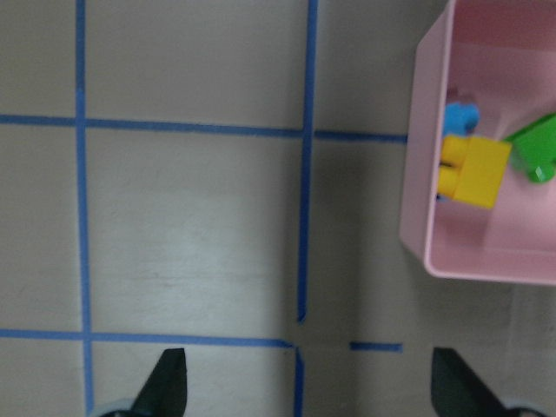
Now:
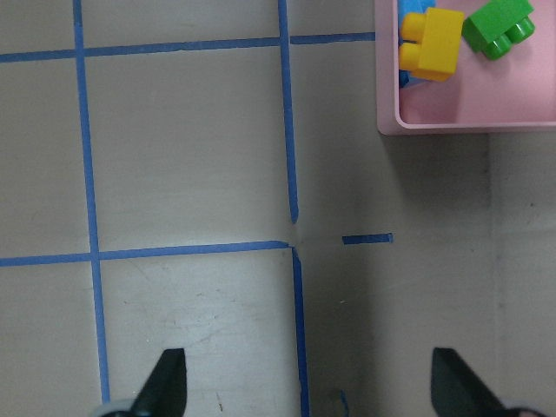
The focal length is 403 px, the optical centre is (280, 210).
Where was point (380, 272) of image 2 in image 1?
[383, 381]
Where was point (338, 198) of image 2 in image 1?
[349, 303]
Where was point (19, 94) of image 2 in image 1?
[14, 159]
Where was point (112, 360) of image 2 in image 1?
out of view
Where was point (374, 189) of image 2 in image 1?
[389, 297]
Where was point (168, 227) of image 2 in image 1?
[167, 315]
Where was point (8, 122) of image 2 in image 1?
out of view
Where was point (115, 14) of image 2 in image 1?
[125, 81]
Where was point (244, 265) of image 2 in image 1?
[243, 361]
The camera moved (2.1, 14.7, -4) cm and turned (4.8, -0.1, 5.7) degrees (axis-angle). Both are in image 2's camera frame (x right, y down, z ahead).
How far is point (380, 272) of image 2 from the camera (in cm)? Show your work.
Same point in image 1: (383, 381)
Lens distortion: small
Corrected for the turn = (383, 381) rotated by (-4.8, 0.1, -5.7) degrees = (407, 411)
Disparity in y = 411 - 272 = 139 px
Pixels from centre = 411 - 210 = 201 px
Depth = (focal length * move down - pixels from centre * move ahead) / disparity = (403 * 14.7 - 201 * (-4)) / 139 = (5924.1 - (-804)) / 139 = 6728.1 / 139 = 48.4 cm
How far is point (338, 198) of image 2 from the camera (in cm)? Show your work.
Same point in image 1: (349, 303)
Lens distortion: small
Corrected for the turn = (349, 303) rotated by (-4.8, 0.1, -5.7) degrees = (362, 332)
Disparity in y = 332 - 198 = 134 px
Pixels from centre = 332 - 210 = 122 px
Depth = (focal length * move down - pixels from centre * move ahead) / disparity = (403 * 14.7 - 122 * (-4)) / 134 = (5924.1 - (-488)) / 134 = 6412.1 / 134 = 47.9 cm
